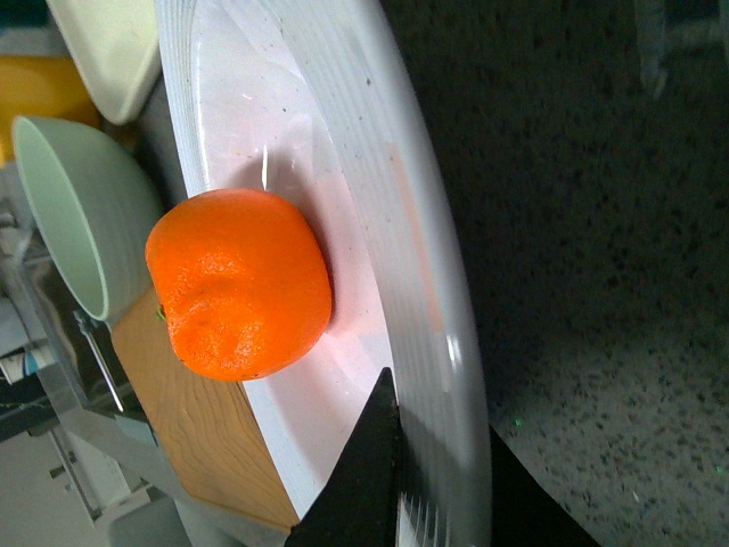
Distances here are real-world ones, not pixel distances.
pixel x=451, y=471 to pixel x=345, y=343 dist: 11.3 cm
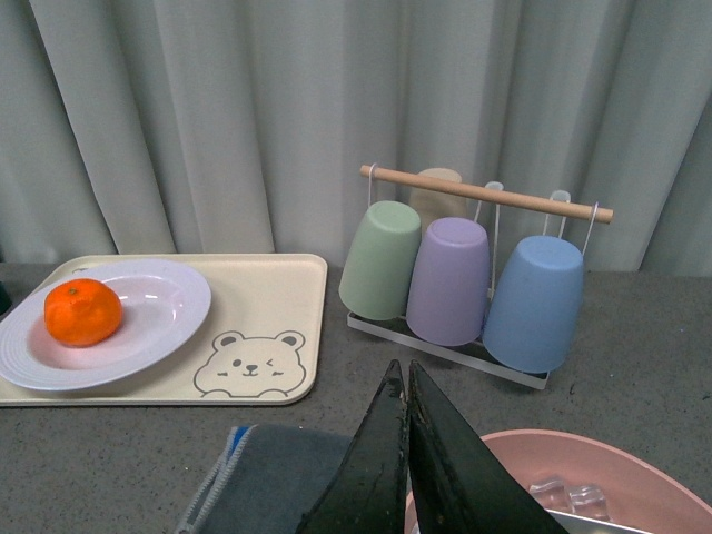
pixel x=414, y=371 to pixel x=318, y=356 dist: 40.2 cm
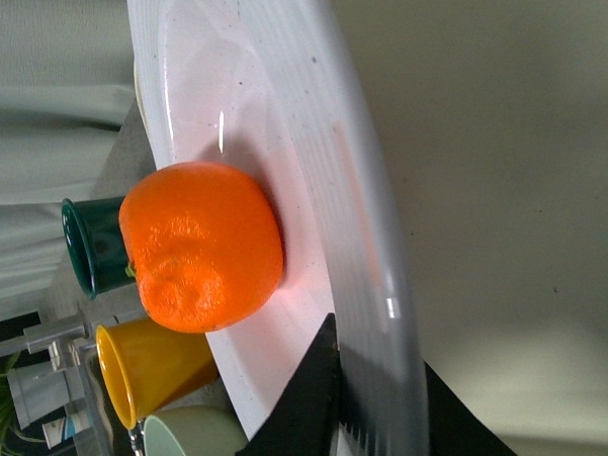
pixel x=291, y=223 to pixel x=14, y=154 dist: 35.2 cm
